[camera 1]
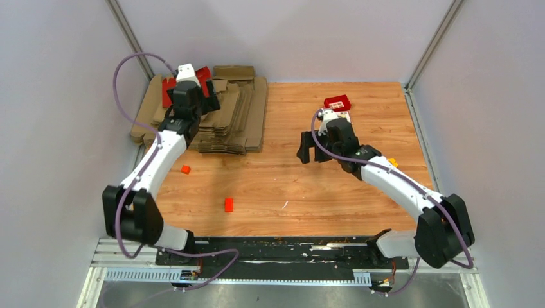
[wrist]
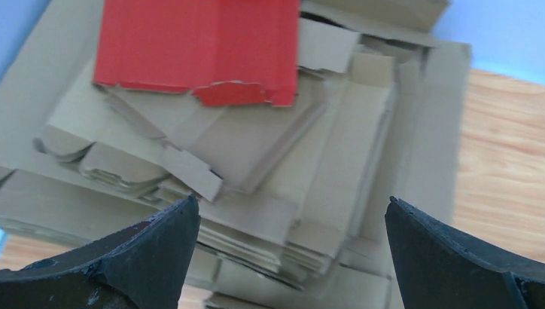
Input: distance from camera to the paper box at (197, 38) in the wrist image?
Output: About 388 mm.
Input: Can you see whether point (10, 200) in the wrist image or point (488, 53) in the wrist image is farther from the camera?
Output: Point (488, 53) in the wrist image.
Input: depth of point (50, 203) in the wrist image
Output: About 336 mm.
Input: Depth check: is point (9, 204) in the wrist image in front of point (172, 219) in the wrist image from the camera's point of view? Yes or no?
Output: No.
